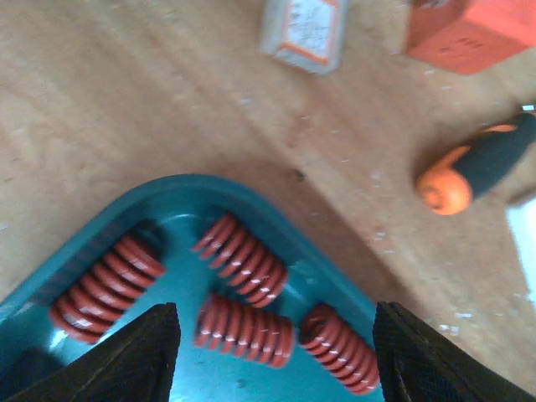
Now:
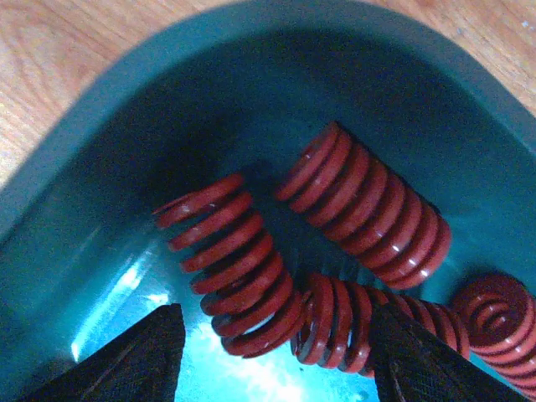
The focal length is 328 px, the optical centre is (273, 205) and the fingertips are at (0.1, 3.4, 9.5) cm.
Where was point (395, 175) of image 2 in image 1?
[261, 241]
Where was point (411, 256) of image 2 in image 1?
[263, 287]
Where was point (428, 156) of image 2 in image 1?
[270, 235]
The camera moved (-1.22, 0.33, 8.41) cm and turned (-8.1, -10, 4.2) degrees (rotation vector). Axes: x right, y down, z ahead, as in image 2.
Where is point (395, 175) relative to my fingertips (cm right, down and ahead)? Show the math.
Same point in image 1: (261, 241)
Lens distortion: small
Without the rotation = (261, 241) rotated by (8.1, 10, -4.2) degrees = (319, 193)
Shift in x = 319 - 395 = -76 px
Pixels from centre = 319 - 273 = 46 px
Depth = (focal length × move right - pixels from centre × move ahead) / shift = (328 × (-1.22) - 46 × 8.41) / (-76) = (-400.16 - 386.86) / (-76) = -787.02 / (-76) = 10.4 cm
Right of the camera = (x - centre x) × depth / focal length = (395 - 273) × 10.4 / 328 = 3.9 cm
Down from the camera = (y - centre y) × depth / focal length = (175 - 205) × 10.4 / 328 = -1.0 cm
From the fingertips = (right, down, depth) - fingertips = (3.9, -1.0, 10.4) - (0.1, 3.4, 9.5) = (3.8, -4.4, 0.9) cm
Between the fingers? no
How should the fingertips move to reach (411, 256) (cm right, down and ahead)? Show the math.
Same point in image 1: (263, 287)
Lens distortion: small
Without the rotation = (263, 287) rotated by (8.1, 10, -4.2) degrees = (324, 238)
Shift in x = 324 - 411 = -87 px
Pixels from centre = 324 - 273 = 51 px
Depth = (focal length × move right - pixels from centre × move ahead) / shift = (328 × (-1.22) - 51 × 8.41) / (-87) = (-400.16 - 428.91) / (-87) = -829.07 / (-87) = 9.5 cm
Right of the camera = (x - centre x) × depth / focal length = (411 - 273) × 9.5 / 328 = 4.0 cm
Down from the camera = (y - centre y) × depth / focal length = (256 - 205) × 9.5 / 328 = 1.5 cm
From the fingertips = (right, down, depth) - fingertips = (4.0, 1.5, 9.5) - (0.1, 3.4, 9.5) = (3.9, -1.9, 0.0) cm
Between the fingers? maybe
